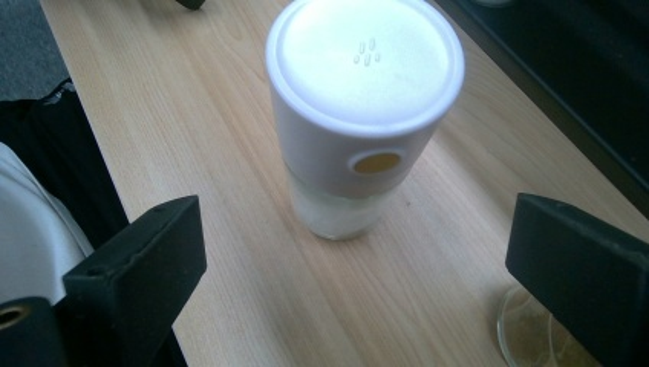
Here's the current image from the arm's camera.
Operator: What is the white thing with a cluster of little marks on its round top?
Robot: It looks like a shaker, with a white upper part and a clear base.
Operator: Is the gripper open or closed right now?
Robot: The gripper is open, with its two dark fingers spread well apart.
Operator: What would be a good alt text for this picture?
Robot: A robot gripper's dark fingers reach over a light wooden table where a white-topped container stands near a clear glass.
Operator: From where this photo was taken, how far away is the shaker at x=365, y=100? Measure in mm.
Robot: approx. 108 mm
